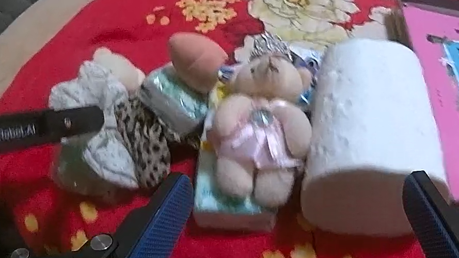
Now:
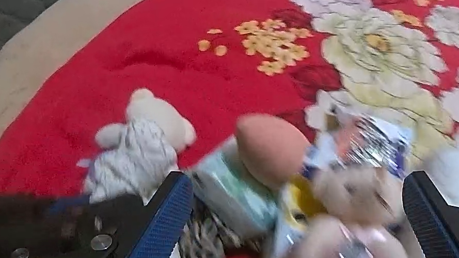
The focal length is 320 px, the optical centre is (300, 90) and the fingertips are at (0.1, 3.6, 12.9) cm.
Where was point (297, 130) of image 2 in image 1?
[217, 45]
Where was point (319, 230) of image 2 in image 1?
[232, 103]
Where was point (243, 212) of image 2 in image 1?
[180, 109]
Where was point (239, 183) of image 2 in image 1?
[175, 88]
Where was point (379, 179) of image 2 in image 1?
[274, 58]
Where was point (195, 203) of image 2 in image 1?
[144, 113]
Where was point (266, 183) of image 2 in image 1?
[197, 88]
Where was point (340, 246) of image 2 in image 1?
[250, 114]
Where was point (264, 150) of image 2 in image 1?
[189, 54]
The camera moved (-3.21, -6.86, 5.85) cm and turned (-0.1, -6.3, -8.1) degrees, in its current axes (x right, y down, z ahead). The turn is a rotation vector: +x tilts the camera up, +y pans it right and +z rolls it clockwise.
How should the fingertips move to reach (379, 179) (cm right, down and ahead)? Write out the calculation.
Same point in image 1: (274, 58)
Lens distortion: small
Without the rotation = (274, 58) rotated by (0.1, 6.3, 8.1) degrees = (314, 57)
Shift in y = 57 - 179 = -122 px
Pixels from centre = 57 - 90 = -33 px
Depth = (focal length · move down - pixels from centre · move ahead) / shift = (320 · (-6.86) - (-33) · 5.85) / (-122) = (-2195.2 - (-193.05)) / (-122) = -2002.15 / (-122) = 16.4 cm
Right of the camera ≈ 4.3 cm
Down from the camera ≈ 4.8 cm
Offset = (right, down, depth) - fingertips = (4.3, 4.8, 16.4) - (0.1, 3.6, 12.9) = (4.2, 1.2, 3.5) cm
Between the fingers? no
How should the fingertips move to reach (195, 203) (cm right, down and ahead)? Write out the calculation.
Same point in image 1: (144, 113)
Lens distortion: too large to triangulate
Estimated depth ≈ 18.4 cm
Right of the camera ≈ -6.6 cm
Down from the camera ≈ 7.1 cm
Offset = (right, down, depth) - fingertips = (-6.6, 7.1, 18.4) - (0.1, 3.6, 12.9) = (-6.7, 3.5, 5.5) cm
Between the fingers? no
